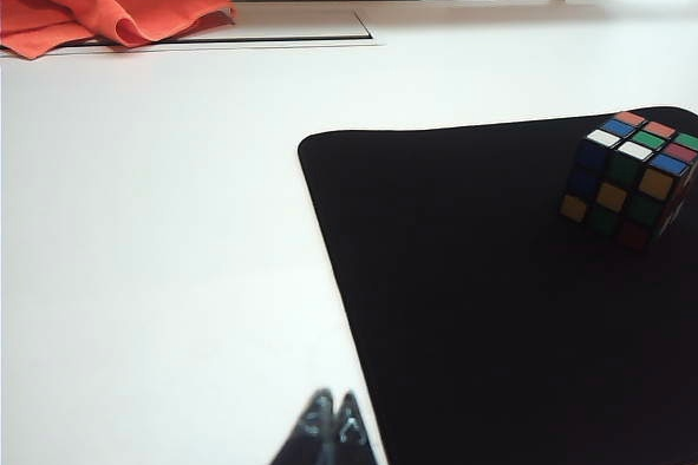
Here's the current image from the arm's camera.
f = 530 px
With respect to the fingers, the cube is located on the right.
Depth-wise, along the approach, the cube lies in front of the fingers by 8.4 inches.
